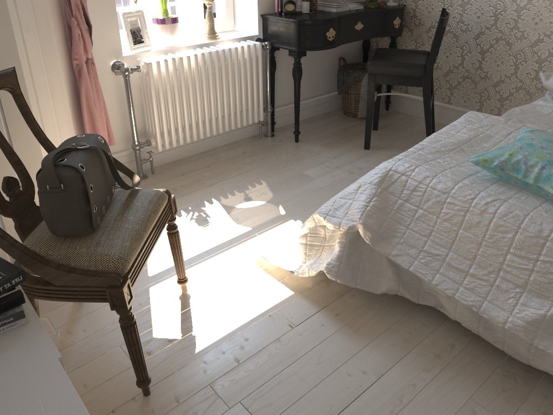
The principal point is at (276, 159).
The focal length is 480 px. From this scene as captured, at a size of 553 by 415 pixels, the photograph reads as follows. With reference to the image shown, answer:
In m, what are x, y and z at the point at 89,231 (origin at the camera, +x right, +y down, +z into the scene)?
(-0.53, 0.20, 1.36)

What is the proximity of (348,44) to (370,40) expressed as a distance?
0.22 metres

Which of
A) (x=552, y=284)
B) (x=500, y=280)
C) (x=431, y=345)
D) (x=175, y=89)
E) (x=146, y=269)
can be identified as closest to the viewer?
(x=552, y=284)

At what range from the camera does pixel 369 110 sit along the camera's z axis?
303cm

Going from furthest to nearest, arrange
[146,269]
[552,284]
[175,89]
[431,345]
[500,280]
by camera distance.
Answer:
[175,89] → [146,269] → [431,345] → [500,280] → [552,284]

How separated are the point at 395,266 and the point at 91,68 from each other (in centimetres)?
152

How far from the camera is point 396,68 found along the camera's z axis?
2845 mm

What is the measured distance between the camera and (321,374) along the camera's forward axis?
151 centimetres

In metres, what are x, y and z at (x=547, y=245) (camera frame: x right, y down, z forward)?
(0.78, 0.25, 1.37)

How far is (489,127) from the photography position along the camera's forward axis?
197 cm

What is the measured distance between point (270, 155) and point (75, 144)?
5.79 feet

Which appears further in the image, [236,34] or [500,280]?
[236,34]

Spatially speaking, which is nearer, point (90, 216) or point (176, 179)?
point (90, 216)

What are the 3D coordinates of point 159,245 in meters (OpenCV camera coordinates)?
(-0.53, 0.39, 2.17)

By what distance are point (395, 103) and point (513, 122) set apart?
1845 mm

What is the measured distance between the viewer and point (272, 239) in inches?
86.8

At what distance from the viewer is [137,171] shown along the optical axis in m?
2.77

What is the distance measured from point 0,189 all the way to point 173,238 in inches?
26.6

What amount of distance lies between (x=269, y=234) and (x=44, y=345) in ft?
4.22

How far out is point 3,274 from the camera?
1.11m

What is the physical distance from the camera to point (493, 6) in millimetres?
3058

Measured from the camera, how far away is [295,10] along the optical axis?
10.8 ft

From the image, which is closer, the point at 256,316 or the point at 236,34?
the point at 256,316
